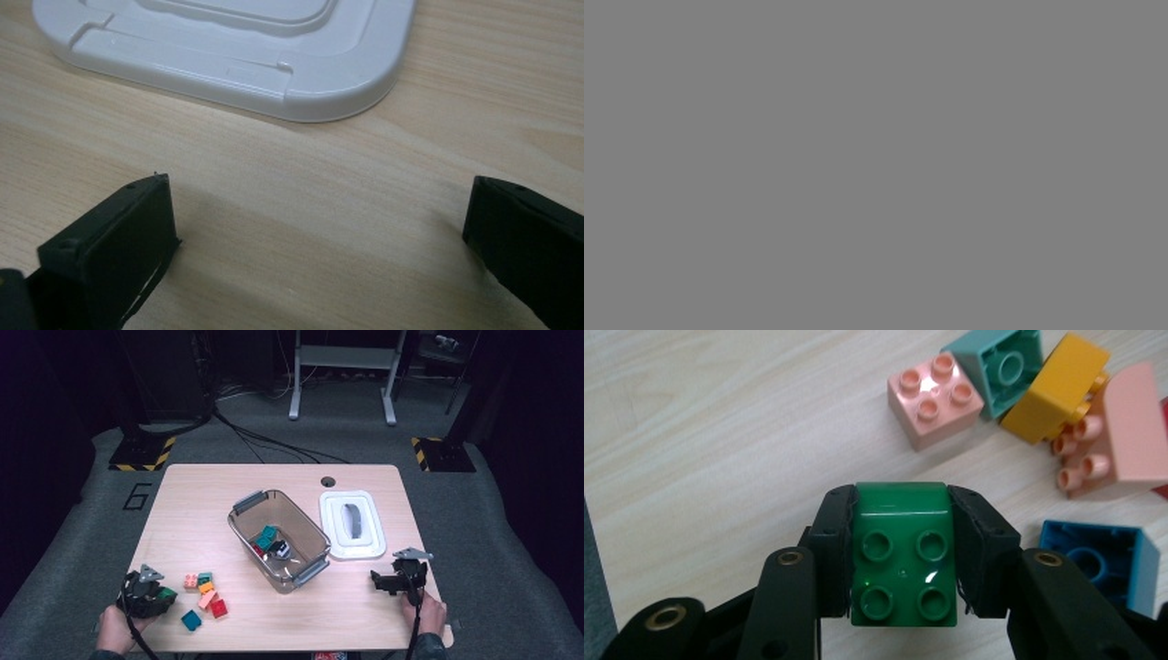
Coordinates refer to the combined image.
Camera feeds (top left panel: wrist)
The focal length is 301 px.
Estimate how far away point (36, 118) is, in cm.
12.0
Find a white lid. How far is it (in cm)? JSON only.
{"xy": [228, 47], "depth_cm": 12.4}
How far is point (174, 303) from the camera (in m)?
0.088
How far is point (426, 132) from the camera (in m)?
0.115
